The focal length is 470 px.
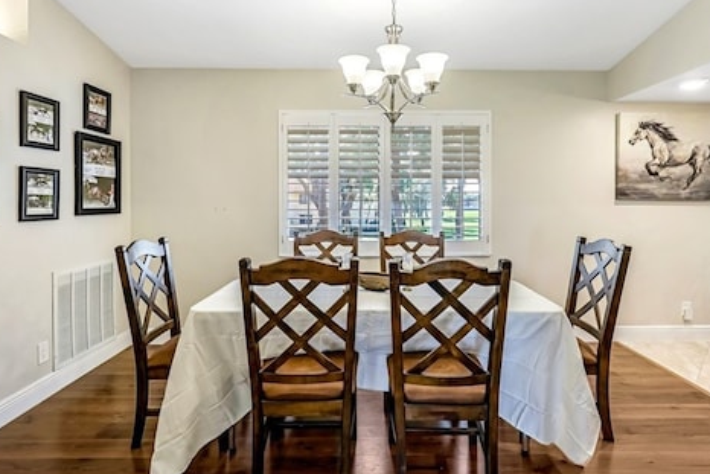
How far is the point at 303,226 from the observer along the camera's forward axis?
4.15 m

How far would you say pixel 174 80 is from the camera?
4078 millimetres

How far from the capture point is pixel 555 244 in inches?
164

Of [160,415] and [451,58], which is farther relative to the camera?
[451,58]

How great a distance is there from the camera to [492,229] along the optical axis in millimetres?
4138

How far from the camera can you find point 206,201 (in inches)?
164

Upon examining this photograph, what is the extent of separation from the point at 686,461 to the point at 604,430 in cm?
36

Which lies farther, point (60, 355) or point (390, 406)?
point (60, 355)

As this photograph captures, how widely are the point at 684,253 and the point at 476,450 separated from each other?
3.03 meters

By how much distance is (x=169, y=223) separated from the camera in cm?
418

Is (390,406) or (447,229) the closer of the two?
(390,406)

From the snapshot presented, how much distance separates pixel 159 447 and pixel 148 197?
2508 mm

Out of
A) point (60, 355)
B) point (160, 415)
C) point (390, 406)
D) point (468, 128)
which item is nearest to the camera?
point (160, 415)

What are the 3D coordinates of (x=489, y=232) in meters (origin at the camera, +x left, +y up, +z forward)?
(-1.20, 0.05, 4.13)

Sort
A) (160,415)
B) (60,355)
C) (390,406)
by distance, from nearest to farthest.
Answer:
(160,415) → (390,406) → (60,355)

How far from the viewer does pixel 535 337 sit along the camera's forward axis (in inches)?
86.3

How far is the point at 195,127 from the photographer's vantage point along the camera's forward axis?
4.10m

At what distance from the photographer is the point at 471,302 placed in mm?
2440

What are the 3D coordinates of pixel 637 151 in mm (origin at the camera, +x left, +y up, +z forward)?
(-2501, 760, 4038)

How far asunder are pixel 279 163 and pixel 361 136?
2.51ft

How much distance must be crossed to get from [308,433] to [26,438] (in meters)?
1.51

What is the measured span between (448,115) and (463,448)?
2.67m

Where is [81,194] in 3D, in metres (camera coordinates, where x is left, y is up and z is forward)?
(1.99, 0.32, 3.46)
